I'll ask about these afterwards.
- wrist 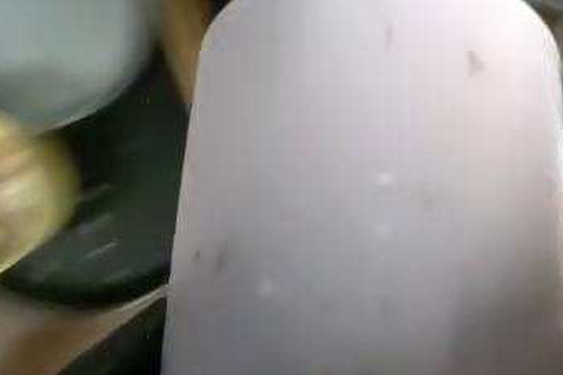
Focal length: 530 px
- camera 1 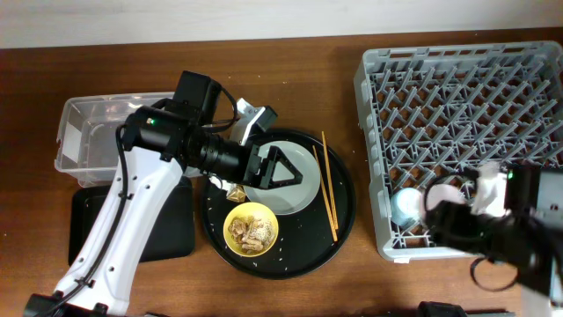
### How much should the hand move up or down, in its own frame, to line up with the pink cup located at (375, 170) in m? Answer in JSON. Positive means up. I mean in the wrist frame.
{"up_m": 0.04}

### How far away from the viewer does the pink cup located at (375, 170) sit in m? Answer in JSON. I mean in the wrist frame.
{"answer_m": 0.06}

